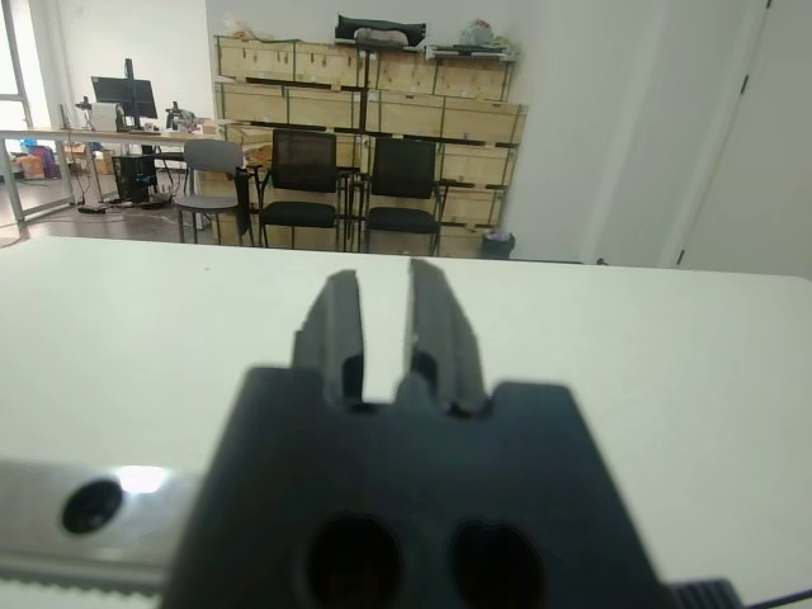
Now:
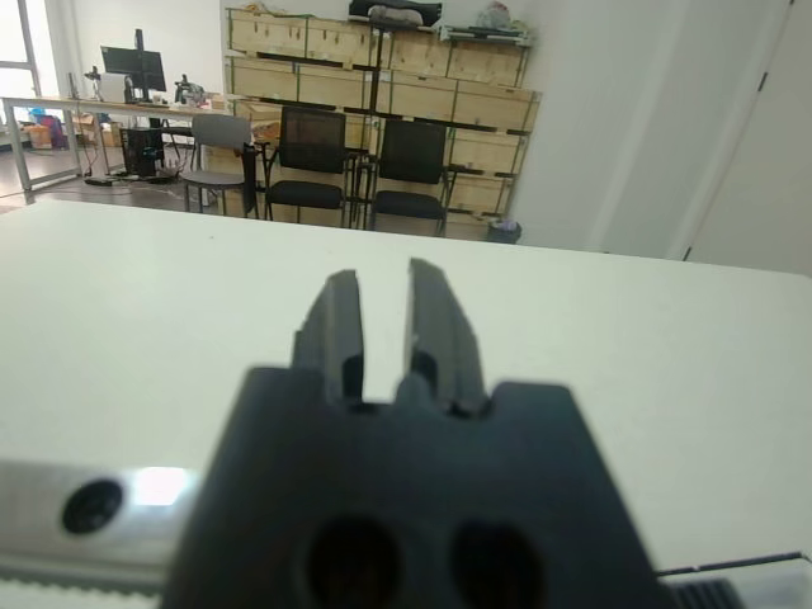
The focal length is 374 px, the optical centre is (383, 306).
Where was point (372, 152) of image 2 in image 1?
[363, 170]
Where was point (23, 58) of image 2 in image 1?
[14, 91]
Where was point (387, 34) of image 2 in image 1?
[373, 55]
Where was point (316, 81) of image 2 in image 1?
[305, 103]
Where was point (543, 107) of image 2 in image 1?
[530, 119]
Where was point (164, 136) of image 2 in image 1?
[156, 162]
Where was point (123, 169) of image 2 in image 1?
[116, 196]
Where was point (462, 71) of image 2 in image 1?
[448, 88]
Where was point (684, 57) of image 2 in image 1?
[665, 65]
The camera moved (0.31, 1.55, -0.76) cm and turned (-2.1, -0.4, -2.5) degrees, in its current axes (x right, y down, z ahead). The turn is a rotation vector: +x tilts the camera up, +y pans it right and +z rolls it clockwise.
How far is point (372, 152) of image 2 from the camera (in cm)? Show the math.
Match in image 1: (363, 170)
Lens distortion: small
Without the rotation = (363, 170) rotated by (2.1, 0.4, 2.5) degrees = (372, 154)
Disparity in y = 154 - 152 = 2 px, too small to triangulate
Depth ~ 253.4 cm
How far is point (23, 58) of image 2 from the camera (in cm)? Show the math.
Match in image 1: (14, 91)
Lens distortion: too large to triangulate
Depth ~ 286.5 cm
